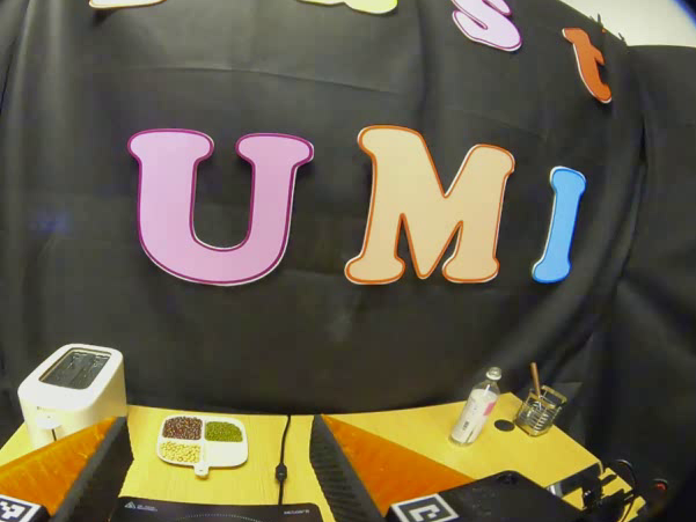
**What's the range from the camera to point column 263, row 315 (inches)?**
26.0

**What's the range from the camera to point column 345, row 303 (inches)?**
27.3

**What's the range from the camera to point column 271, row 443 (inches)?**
23.2

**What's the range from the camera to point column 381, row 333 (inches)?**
28.9

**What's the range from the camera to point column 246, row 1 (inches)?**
20.3

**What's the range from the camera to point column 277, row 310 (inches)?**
26.2

